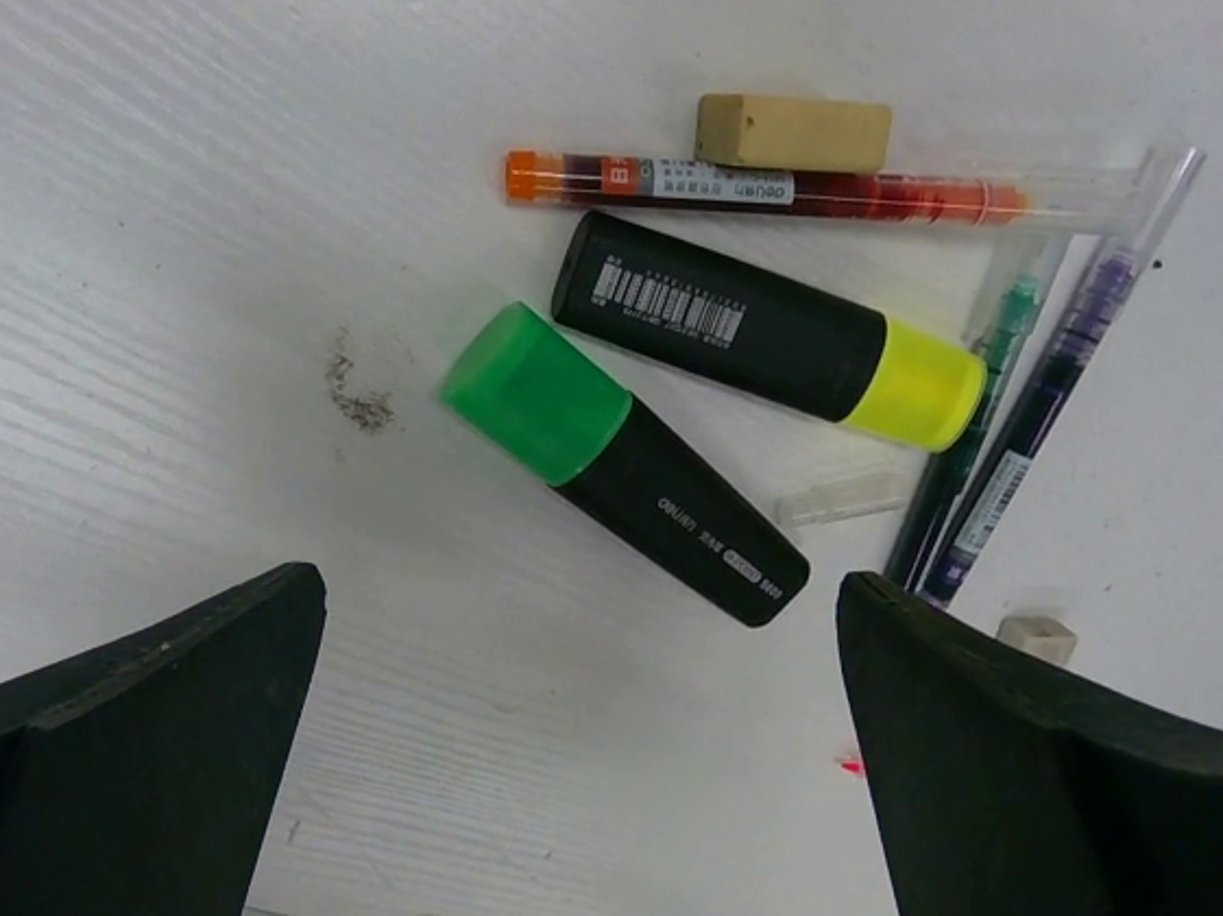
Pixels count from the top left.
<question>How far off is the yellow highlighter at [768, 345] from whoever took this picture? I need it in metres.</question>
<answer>Approx. 0.184 metres.</answer>
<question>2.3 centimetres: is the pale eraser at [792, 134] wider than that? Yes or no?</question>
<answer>No.</answer>
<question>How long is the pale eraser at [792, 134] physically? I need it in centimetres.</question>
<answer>Approx. 3.8 centimetres.</answer>
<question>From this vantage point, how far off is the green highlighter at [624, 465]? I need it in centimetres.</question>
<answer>Approx. 18.4 centimetres.</answer>
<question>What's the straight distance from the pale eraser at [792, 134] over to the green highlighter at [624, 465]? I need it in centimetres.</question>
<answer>Approx. 7.3 centimetres.</answer>
